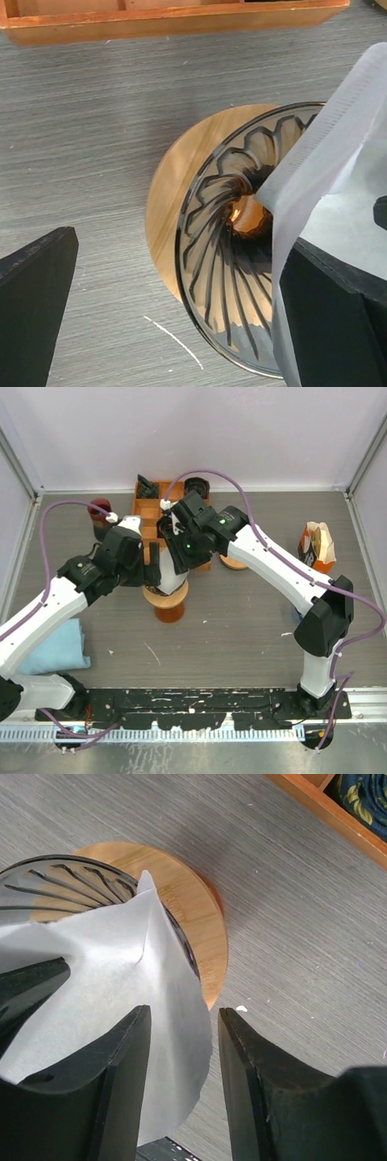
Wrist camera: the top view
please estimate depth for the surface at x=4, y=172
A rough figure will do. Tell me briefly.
Around 300 mm.
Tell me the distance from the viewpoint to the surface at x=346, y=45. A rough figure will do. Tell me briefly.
It's 348 mm away.
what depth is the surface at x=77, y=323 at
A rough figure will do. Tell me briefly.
Maybe 326 mm.
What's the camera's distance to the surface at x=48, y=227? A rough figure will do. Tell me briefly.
312 mm.
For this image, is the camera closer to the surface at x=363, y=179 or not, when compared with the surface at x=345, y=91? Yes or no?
No.
